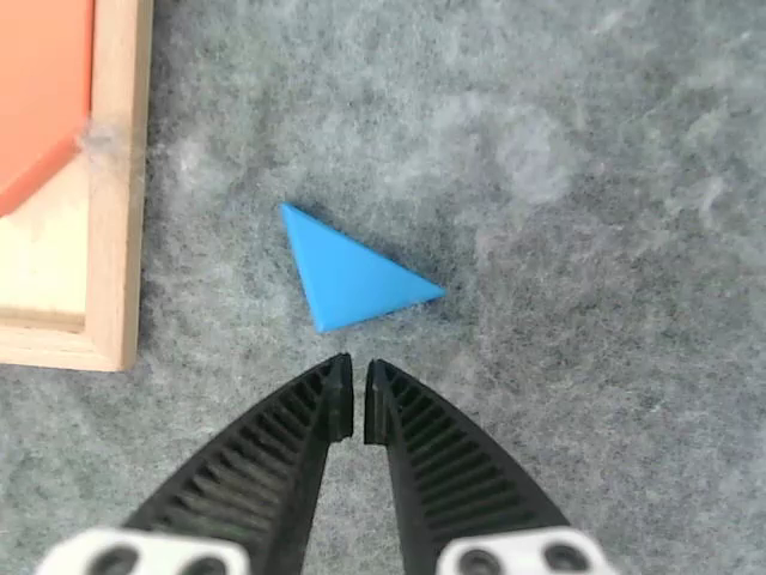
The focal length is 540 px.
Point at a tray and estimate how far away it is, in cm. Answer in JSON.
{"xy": [121, 240], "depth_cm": 13.2}
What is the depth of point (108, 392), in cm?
14.6
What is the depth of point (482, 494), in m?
0.089
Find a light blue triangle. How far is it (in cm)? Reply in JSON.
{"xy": [350, 284], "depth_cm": 13.6}
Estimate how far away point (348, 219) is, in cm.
14.3
